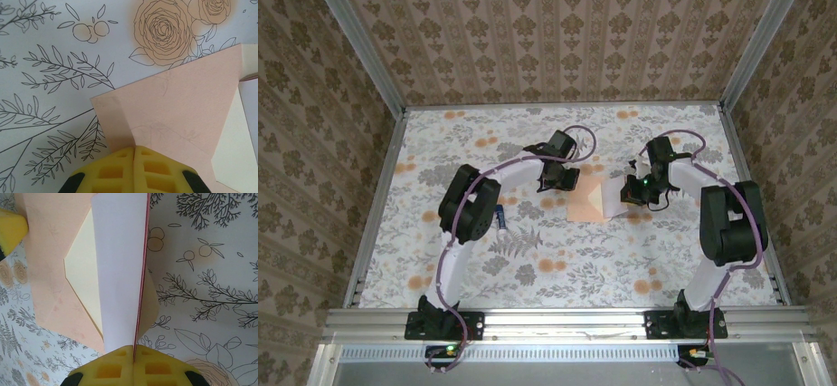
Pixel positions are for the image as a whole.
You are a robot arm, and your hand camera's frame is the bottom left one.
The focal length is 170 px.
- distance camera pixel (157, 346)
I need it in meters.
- Approximately 0.127 m.
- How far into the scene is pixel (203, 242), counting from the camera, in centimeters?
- That's 9.1 cm.
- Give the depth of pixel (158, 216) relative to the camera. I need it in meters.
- I'd say 0.100 m.
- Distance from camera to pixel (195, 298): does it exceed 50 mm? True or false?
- true
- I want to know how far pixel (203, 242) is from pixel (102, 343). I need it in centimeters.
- Approximately 12.2 cm.
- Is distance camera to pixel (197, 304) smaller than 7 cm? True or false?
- false
